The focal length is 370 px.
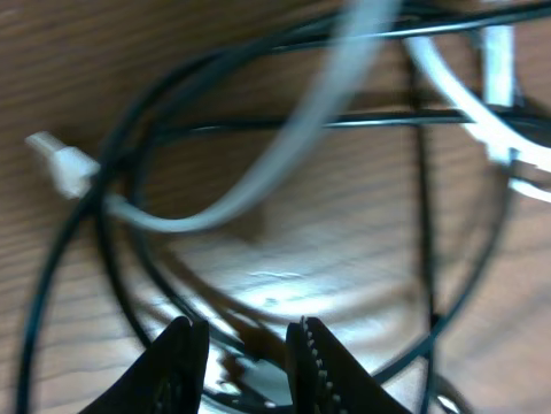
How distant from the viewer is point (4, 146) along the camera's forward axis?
0.108 m

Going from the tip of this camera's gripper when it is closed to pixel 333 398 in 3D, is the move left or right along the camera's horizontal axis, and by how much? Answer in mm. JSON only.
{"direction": "right", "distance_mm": 18}

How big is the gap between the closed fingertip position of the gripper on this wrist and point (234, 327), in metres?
0.037

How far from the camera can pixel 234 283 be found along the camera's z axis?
5.00 inches

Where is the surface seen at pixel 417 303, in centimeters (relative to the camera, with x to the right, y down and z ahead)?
(5.1, 3.5, 13.8)

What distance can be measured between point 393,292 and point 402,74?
7.4 centimetres

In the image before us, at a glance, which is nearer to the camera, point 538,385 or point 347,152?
point 347,152

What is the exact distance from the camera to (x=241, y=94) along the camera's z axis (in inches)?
4.57

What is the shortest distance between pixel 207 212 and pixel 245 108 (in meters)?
0.035

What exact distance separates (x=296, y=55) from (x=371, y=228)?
6.2 centimetres

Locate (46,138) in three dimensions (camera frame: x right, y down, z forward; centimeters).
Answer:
(-7.1, -2.1, 10.9)

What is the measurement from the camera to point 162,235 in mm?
120

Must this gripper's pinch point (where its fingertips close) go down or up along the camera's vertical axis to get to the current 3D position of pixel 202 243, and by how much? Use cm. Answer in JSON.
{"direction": "up", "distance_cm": 2.2}

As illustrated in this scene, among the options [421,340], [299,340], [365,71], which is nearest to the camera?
[299,340]

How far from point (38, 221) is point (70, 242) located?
0.039ft

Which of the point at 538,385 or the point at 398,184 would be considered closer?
the point at 398,184

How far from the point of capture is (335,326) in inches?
5.33

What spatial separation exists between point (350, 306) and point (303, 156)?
56mm

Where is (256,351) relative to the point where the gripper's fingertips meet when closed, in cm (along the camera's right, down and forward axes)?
(0.1, 1.8, 3.8)

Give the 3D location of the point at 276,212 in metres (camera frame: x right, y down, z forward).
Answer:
(0.000, 0.002, 0.125)

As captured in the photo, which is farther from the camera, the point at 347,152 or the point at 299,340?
the point at 347,152

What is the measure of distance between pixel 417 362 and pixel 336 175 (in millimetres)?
78

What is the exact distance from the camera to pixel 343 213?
5.04 inches

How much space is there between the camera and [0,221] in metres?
0.112

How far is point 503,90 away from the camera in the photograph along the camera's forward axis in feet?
0.417

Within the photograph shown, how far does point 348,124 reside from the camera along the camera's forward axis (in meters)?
0.123

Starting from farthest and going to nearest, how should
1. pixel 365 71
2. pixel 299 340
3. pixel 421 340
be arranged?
pixel 421 340, pixel 365 71, pixel 299 340
